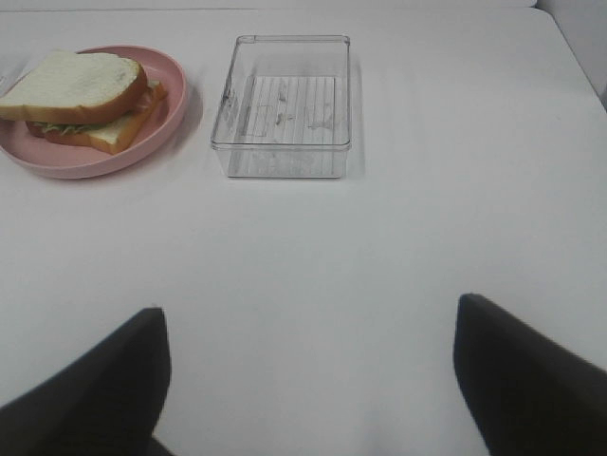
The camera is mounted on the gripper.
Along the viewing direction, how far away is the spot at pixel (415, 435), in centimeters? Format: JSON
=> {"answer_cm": 31.9}
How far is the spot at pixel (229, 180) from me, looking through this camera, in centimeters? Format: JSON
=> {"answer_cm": 47.5}
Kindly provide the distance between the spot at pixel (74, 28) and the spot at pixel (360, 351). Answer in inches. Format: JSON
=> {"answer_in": 23.7}
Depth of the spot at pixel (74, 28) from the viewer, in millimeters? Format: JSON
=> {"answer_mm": 672}
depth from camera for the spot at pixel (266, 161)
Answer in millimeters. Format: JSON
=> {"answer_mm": 454}
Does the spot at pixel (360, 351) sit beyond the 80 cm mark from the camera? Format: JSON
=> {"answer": false}
